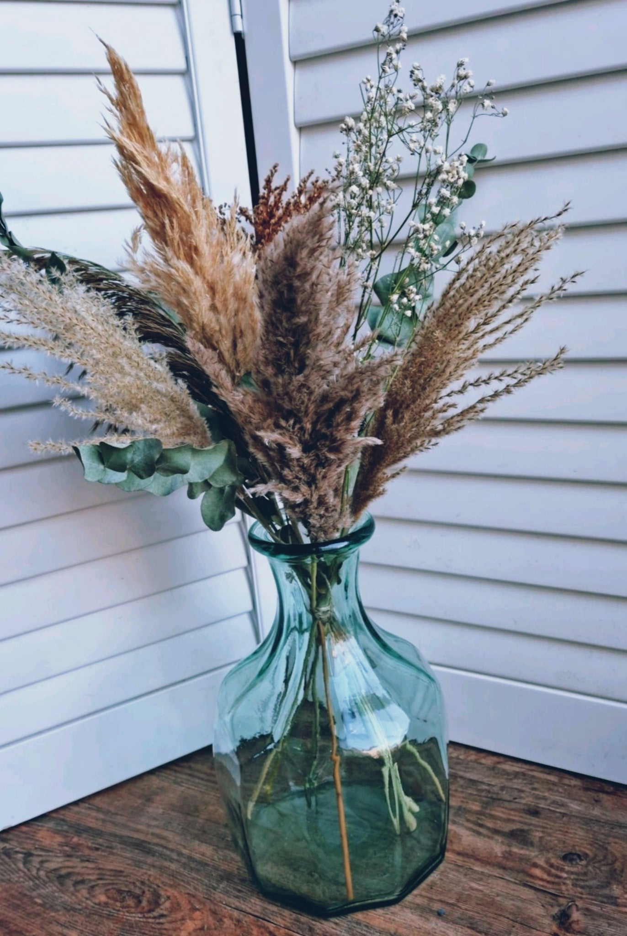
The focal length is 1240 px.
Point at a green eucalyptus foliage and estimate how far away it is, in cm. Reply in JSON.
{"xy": [169, 473], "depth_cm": 86.0}
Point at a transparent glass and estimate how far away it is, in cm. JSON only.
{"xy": [331, 743], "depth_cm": 94.6}
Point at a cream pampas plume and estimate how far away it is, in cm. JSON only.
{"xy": [184, 234], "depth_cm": 84.5}
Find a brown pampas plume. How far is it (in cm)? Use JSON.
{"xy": [305, 377], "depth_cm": 80.0}
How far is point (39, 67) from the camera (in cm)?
100.2
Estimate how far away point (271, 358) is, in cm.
80.0
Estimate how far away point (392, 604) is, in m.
1.19
